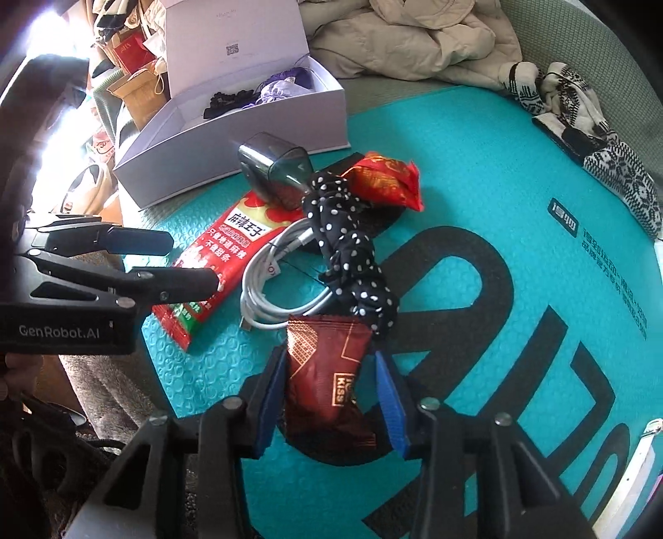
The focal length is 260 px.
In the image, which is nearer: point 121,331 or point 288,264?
point 121,331

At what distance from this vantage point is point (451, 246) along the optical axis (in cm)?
15.5

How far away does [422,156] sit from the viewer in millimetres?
199

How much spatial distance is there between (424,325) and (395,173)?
0.313 feet

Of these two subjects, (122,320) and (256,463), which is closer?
(122,320)

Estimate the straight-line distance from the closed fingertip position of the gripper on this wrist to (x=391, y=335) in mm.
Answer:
35

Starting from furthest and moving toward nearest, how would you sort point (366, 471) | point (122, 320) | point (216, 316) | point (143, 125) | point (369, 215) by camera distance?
point (143, 125)
point (369, 215)
point (216, 316)
point (366, 471)
point (122, 320)

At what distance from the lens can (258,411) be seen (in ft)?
0.241

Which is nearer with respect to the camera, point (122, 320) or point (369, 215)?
point (122, 320)

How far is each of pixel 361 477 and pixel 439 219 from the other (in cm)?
16.9

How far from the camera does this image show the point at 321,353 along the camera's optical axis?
0.114m

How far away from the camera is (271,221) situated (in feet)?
0.536

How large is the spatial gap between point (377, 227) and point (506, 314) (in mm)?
103

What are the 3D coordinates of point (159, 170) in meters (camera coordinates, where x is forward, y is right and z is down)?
(0.177, -0.155, -0.107)

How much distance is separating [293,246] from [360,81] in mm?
359

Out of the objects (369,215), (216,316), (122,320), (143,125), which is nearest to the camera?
(122,320)

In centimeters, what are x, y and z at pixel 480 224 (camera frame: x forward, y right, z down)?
(16.0, 11.2, -4.5)

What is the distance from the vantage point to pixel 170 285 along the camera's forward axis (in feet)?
0.333

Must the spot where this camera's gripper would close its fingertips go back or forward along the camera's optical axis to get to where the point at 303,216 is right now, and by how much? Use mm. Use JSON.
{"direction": "forward", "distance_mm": 37}

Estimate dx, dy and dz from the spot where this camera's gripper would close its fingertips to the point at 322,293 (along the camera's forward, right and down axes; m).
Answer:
(0.009, -0.004, -0.033)

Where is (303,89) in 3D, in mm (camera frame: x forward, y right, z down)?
(246, -31, -245)

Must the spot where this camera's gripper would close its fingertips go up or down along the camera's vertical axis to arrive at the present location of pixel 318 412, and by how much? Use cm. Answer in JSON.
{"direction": "down", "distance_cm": 1.9}

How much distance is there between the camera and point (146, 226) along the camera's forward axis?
0.653 ft

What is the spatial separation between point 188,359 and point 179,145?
0.567ft

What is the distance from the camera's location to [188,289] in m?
0.112

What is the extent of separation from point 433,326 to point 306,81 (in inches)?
14.41

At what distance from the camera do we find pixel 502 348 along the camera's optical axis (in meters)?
0.122
